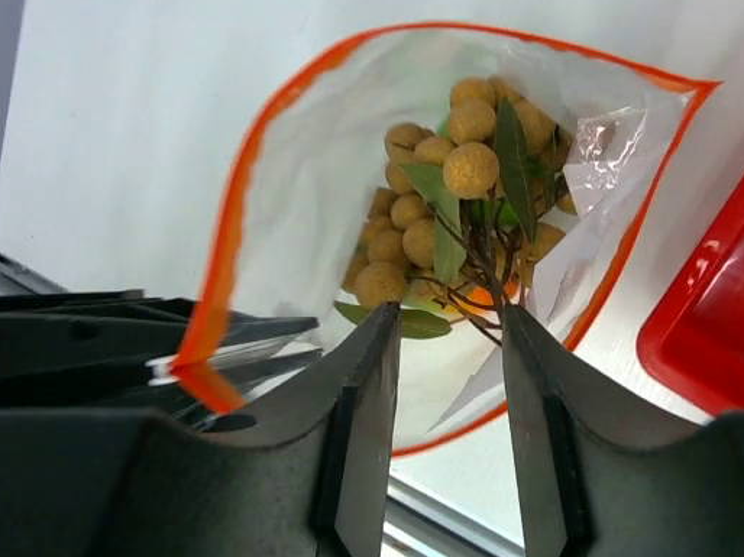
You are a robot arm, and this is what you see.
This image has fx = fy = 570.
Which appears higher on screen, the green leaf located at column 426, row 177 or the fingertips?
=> the green leaf located at column 426, row 177
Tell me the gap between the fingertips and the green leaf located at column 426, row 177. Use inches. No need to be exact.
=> approximately 4 in
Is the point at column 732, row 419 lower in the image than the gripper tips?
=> yes
